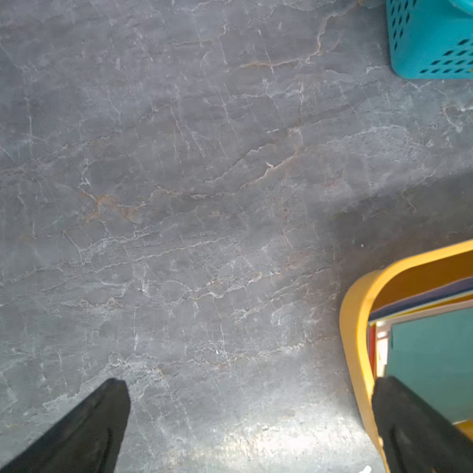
The dark green envelope @ (x=458, y=355) on the left side of the tool? Answer yes or no. -> No
Tool tip moves 15 cm along its heading. Still short of the dark green envelope @ (x=458, y=355) afterwards? Answer yes or no. -> No
From the jaws, how far left or right is the teal perforated plastic basket @ (x=450, y=38)? A rough figure will do. Answer in a sentence. -> It's 14 cm to the right.
In the camera on the hand, the teal perforated plastic basket @ (x=450, y=38) is how much up or down from the gripper center line? A rough figure will do. Answer in a sentence. -> Offset is 12 cm up.
